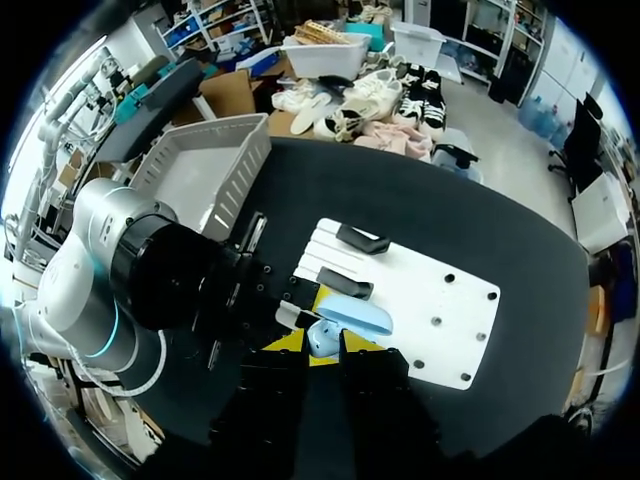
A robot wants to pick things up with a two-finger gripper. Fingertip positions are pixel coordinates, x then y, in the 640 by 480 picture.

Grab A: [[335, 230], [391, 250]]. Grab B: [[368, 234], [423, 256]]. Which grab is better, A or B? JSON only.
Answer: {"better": "A", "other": "slips"}

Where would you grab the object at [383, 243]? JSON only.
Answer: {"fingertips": [[355, 258], [367, 230]]}

